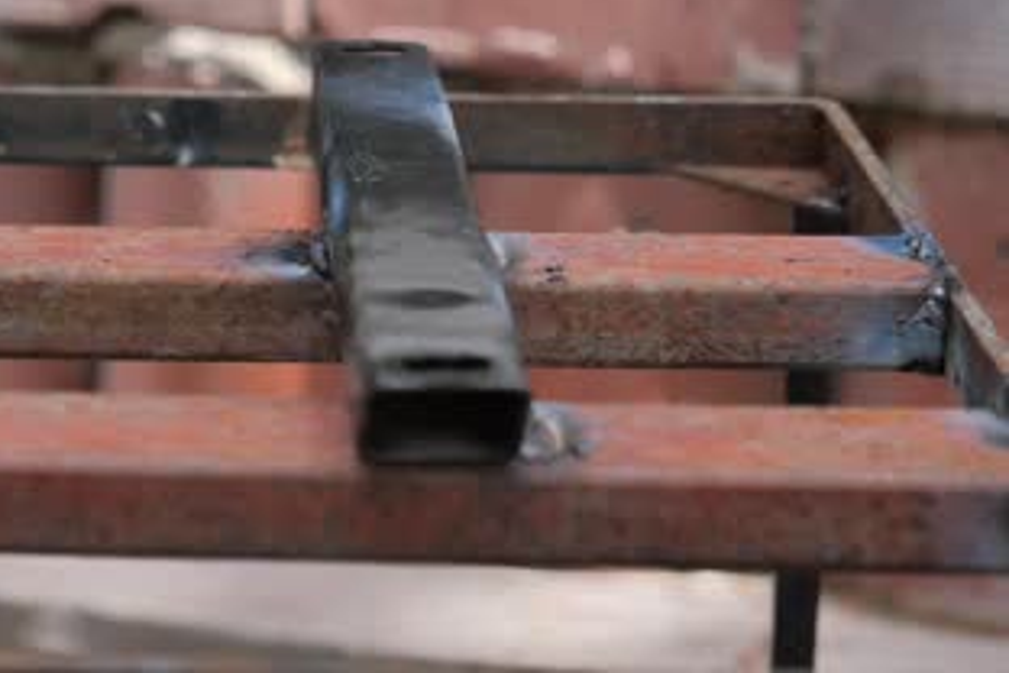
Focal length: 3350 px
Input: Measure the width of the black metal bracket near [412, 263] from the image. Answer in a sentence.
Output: The black metal bracket near [412, 263] is approximately 4.6 centimetres in width.
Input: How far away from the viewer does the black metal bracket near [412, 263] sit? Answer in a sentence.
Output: In camera coordinates, the black metal bracket near [412, 263] has a depth of 98.3 centimetres.
